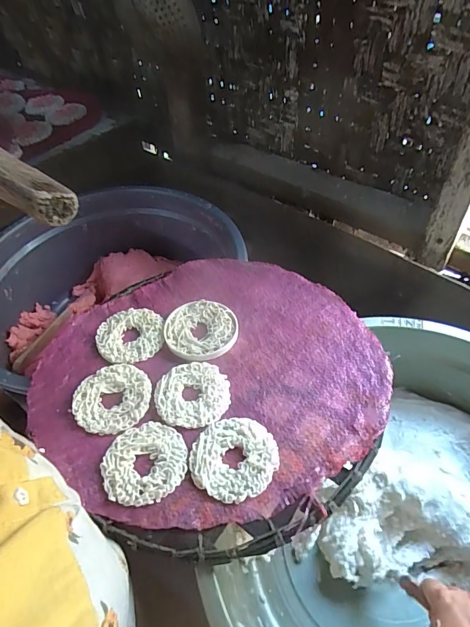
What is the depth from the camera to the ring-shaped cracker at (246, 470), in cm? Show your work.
Edge pixels: (188, 459), (280, 459)
Physical span across the view ~ 8.7 cm
Span in pixels = 280 - 188 = 92 px
Focal length ~ 400 px
Depth = focal length * physical span / span in pixels = 400 * 8.7 / 92 = 37.8 cm
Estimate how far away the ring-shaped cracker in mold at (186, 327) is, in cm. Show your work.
Edge pixels: (163, 330), (238, 330)
Physical span across the view ~ 9.2 cm
Span in pixels = 238 - 163 = 75 px
Depth = focal length * physical span / span in pixels = 400 * 9.2 / 75 = 49.1 cm
